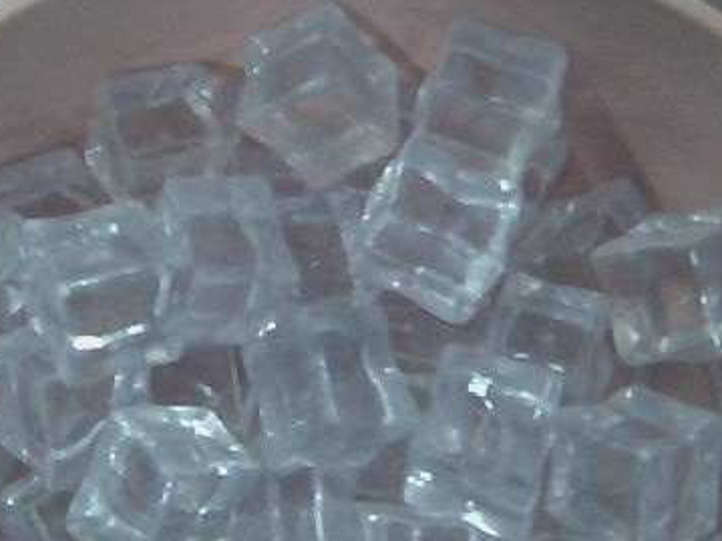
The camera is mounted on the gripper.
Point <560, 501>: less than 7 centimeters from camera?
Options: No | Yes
No
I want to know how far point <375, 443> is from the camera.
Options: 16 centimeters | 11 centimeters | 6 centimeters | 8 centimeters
16 centimeters
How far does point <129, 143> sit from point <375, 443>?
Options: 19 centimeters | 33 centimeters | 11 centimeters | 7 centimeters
7 centimeters
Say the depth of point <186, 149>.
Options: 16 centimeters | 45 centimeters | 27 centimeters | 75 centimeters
16 centimeters
